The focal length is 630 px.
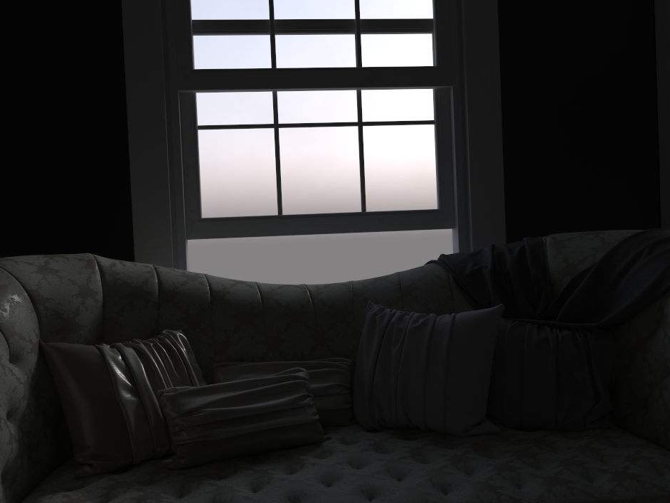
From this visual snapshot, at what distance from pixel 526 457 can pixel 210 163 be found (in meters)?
2.01

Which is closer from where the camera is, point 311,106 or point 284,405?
point 284,405

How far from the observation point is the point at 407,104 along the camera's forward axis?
10.7 feet

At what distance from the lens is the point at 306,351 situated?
8.25 feet

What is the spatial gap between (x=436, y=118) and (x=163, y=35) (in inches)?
55.5

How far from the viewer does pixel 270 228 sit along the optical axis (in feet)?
10.3

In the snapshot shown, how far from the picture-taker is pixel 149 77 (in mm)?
2992

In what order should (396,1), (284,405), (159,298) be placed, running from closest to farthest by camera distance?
(284,405)
(159,298)
(396,1)

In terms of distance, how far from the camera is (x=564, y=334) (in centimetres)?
229

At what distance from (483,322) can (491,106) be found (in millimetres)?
1380

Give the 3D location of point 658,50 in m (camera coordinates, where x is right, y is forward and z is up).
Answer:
(1.74, 3.43, 1.08)

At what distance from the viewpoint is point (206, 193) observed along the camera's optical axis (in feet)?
10.3

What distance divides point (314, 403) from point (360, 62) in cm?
177

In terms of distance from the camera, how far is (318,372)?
93.5 inches

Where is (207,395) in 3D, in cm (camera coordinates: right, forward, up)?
(-42, 206, -47)

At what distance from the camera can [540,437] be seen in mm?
2109

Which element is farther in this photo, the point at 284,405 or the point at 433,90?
the point at 433,90

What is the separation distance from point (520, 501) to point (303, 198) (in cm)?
190

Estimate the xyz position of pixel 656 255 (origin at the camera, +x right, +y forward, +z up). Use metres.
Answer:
(1.13, 2.23, -0.02)

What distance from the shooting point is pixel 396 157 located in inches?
128

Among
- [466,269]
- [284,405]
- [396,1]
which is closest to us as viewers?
[284,405]

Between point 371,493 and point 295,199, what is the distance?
5.74 feet

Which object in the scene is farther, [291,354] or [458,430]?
[291,354]
